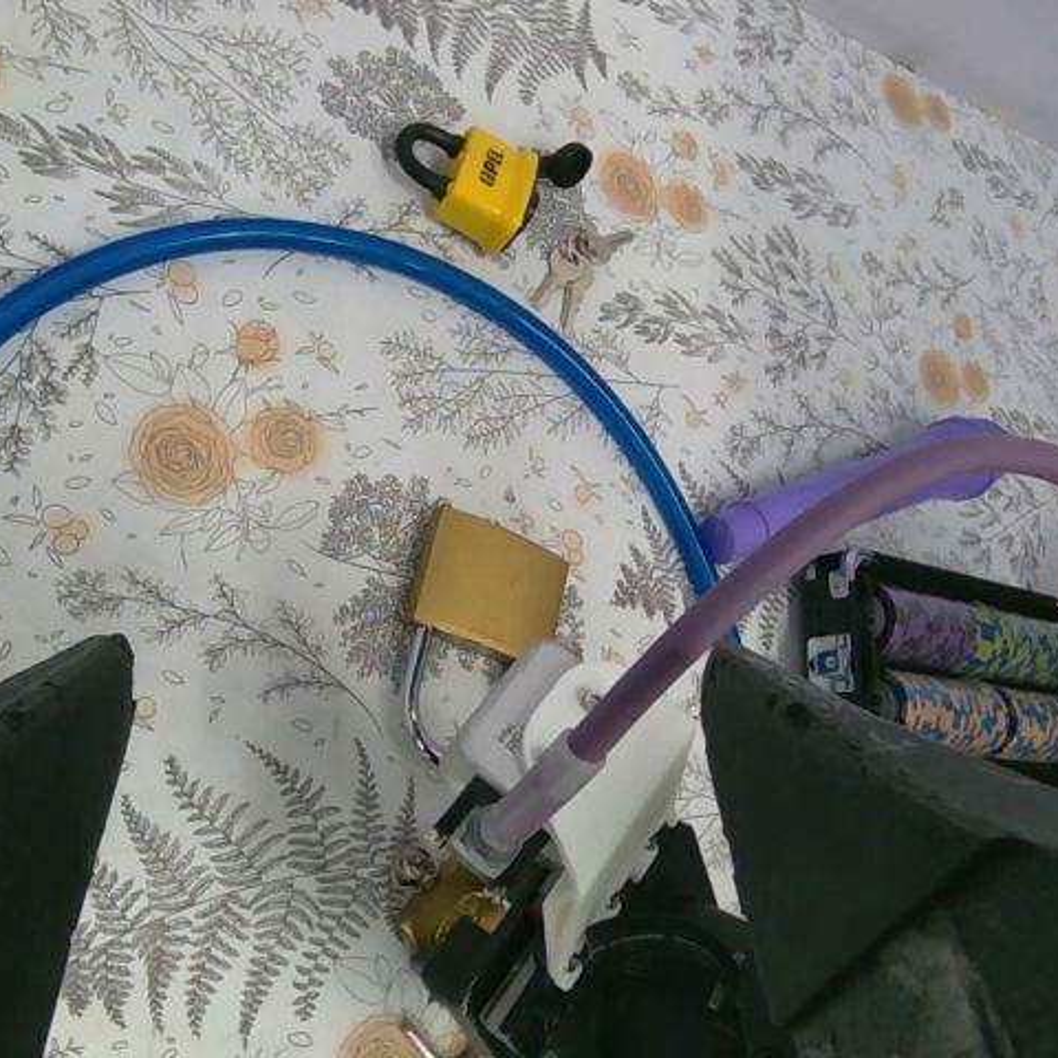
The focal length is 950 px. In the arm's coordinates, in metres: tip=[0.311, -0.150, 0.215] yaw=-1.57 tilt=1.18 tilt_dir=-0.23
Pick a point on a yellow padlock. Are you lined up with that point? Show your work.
Yellow padlock: at (486, 181)
Where the gripper would land if lowered vertically: (118, 719)
Offset right in the image ≈ 0.130 m
Offset up in the image ≈ 0.234 m
Image right, in the arm's axes = (cos(yaw), sin(yaw)) = (cos(-1.57), sin(-1.57)) = (0.001, -1.000)
Image up, in the arm's axes = (-sin(yaw), cos(yaw)) = (1.000, 0.001)
Move = offset right × image right + offset up × image up = 0.130 × (0.001, -1.000) + 0.234 × (1.000, 0.001) = (0.234, -0.130) m
Target = tip + move = (0.311, -0.150) + (0.234, -0.130) = (0.545, -0.280) m
Distance to move = √(0.234² + (-0.130)²) = 0.268 m
Lined up (within 0.02 m)? 0.268 ≥ 0.02, so no
